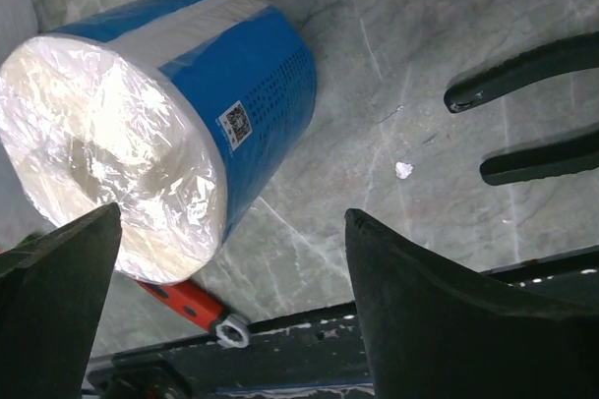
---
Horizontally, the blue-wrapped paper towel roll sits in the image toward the left.
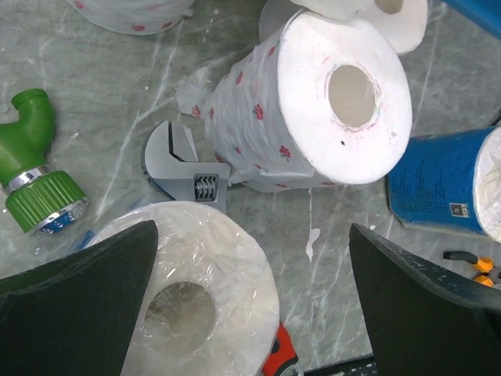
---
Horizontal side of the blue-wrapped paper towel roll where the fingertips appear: left
